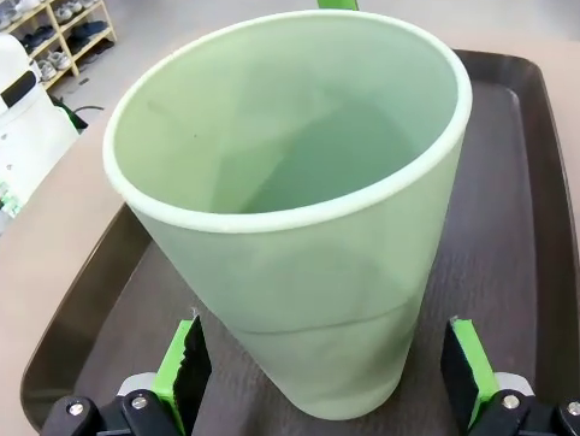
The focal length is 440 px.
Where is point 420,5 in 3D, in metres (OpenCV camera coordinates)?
(0.844, -1.398, 2.546)

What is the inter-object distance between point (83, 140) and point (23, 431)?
0.979 ft

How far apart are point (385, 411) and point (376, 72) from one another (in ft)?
0.504

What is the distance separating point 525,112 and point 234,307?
300 mm

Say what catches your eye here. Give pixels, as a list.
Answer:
- green cup (291,207)

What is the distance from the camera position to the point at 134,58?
2694 mm

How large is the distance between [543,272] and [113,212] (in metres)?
0.307

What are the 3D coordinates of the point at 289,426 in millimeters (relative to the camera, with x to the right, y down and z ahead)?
(-1, 101, 195)

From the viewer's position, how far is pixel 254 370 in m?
0.218

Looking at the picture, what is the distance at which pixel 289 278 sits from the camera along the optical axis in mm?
83

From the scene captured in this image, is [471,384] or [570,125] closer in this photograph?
[471,384]

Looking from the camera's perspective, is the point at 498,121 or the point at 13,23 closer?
the point at 498,121

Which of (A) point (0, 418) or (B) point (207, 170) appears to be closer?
(B) point (207, 170)

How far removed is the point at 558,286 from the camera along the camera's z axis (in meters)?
0.198

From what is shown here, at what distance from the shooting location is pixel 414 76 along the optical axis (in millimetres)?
104

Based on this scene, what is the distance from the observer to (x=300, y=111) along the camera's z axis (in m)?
0.131

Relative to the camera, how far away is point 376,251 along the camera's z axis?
0.082 m

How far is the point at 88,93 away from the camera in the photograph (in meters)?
2.492
